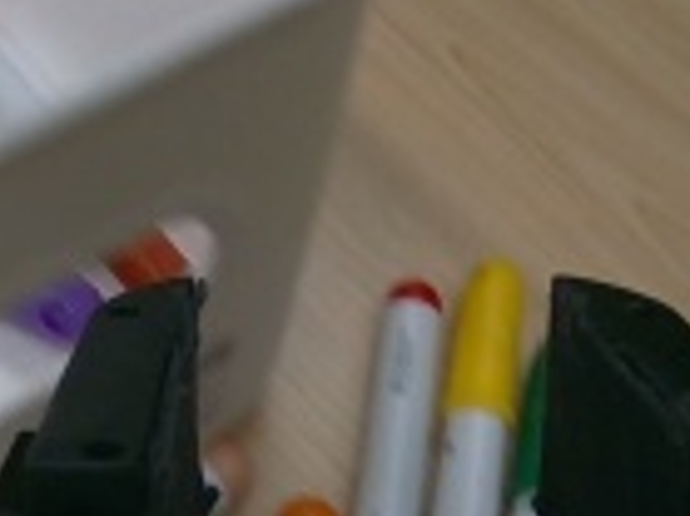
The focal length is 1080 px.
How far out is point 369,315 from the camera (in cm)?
28.0

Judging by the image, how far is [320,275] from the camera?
0.285 m

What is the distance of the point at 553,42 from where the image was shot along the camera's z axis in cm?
34.8

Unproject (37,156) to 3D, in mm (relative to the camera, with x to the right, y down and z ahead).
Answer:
(-34, -11, 117)

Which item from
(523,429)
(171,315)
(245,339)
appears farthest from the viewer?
(523,429)

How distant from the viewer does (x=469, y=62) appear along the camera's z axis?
0.338 m

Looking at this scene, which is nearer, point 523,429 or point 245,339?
point 245,339

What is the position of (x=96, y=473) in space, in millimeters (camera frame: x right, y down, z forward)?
(-16, 14, 69)

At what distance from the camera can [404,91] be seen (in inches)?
12.86

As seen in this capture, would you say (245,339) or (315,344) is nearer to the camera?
(245,339)

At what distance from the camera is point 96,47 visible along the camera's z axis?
0.917 ft

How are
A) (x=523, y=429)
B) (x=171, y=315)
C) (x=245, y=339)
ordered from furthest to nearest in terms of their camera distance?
(x=523, y=429) → (x=245, y=339) → (x=171, y=315)

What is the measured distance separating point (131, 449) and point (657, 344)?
42 mm

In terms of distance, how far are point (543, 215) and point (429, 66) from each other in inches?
2.43

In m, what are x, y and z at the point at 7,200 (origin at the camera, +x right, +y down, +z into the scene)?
(-0.038, -0.006, 0.120)

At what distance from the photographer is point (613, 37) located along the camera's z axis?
353 millimetres

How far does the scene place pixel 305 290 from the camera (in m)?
0.282

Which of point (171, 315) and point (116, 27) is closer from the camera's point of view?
point (171, 315)

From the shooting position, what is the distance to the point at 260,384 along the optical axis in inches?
9.33

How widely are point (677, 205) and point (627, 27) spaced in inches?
2.83

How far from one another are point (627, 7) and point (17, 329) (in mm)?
225

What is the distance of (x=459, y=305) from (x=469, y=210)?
32 millimetres
